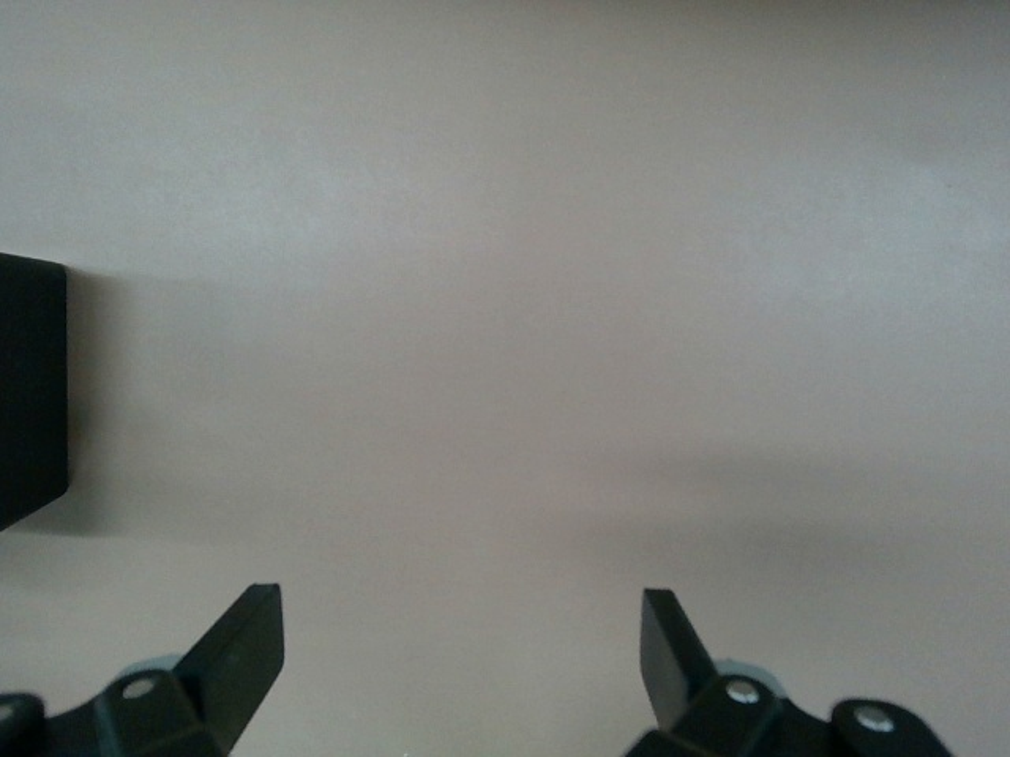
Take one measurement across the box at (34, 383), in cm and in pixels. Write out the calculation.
Real size: about 21.8 cm
Opposite edges: (34, 259), (34, 511)
Size in pixels = 511 - 259 = 252 px
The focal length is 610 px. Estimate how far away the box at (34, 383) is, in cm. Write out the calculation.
Distance from the camera = focal length * real size / size in pixels = 610 * 21.8 / 252 = 52.8 cm
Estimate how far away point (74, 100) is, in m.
0.538
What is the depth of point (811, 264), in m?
0.550
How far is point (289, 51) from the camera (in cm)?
53.2
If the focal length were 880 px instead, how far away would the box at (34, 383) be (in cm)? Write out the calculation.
Distance from the camera = focal length * real size / size in pixels = 880 * 21.8 / 252 = 76.1 cm
